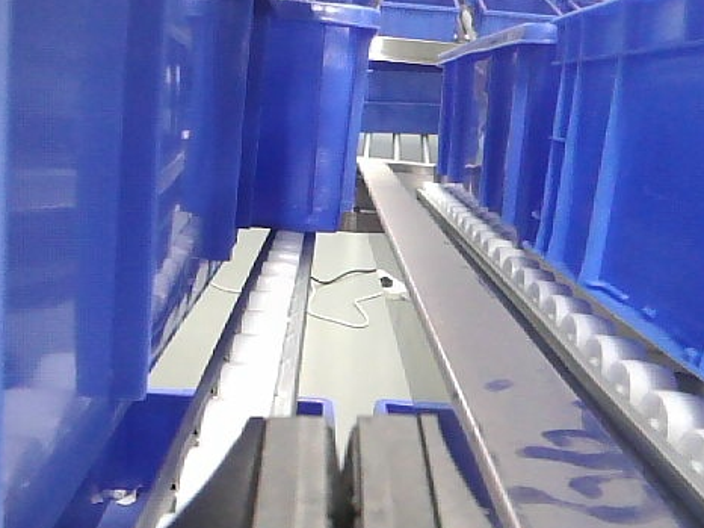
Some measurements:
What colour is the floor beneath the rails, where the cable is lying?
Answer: The floor is a pale greenish grey.
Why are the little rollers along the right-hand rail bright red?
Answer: They're white, not red.
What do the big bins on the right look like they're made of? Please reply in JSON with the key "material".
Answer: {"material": "plastic"}
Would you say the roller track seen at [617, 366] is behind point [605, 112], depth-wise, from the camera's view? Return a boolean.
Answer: False
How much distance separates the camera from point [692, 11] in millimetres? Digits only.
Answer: 347
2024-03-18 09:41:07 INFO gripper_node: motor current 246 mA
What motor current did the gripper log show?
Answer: 246 mA
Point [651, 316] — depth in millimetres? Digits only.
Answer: 377
